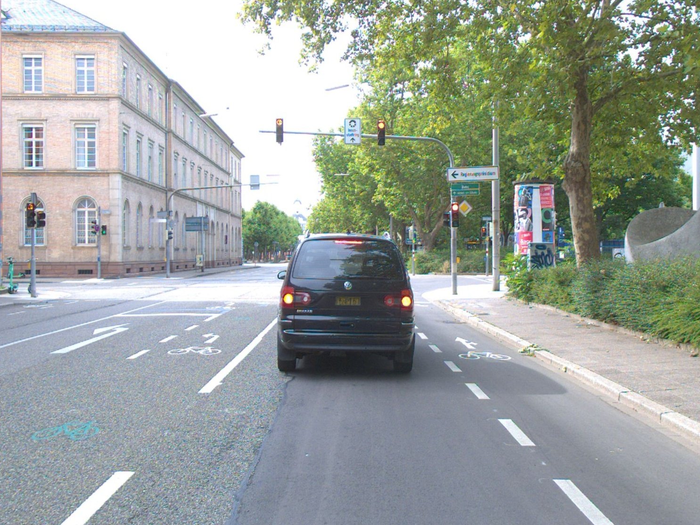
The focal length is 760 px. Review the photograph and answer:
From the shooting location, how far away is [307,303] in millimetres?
9023

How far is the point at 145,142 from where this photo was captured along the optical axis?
51026 millimetres

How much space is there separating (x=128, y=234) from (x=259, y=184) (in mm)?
8583

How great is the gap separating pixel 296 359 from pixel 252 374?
597mm

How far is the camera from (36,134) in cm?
4494

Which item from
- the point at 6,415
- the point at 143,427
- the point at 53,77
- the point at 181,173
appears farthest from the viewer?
the point at 181,173

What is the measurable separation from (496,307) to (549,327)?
17.6ft

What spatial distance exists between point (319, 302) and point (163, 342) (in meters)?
4.61

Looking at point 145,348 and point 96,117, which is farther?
point 96,117

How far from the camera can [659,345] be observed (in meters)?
11.5

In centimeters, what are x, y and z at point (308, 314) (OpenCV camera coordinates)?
(-49, 59, 905)

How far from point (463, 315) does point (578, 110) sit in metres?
5.50

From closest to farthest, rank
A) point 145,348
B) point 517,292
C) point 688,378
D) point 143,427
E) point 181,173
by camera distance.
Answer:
point 143,427 → point 688,378 → point 145,348 → point 517,292 → point 181,173

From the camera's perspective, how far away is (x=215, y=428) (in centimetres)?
684

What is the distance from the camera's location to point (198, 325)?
51.2 feet

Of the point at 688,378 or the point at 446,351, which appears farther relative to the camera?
the point at 446,351

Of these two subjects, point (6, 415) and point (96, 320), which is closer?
point (6, 415)

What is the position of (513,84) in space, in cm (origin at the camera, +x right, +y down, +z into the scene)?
(413, -428, 1906)

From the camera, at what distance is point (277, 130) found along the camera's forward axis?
89.1ft

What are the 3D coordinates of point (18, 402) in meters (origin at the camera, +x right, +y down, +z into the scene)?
(-3.31, 1.33, 7.71)

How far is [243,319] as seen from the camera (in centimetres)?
1708

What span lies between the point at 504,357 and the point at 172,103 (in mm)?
50443

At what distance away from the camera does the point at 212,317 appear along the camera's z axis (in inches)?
689
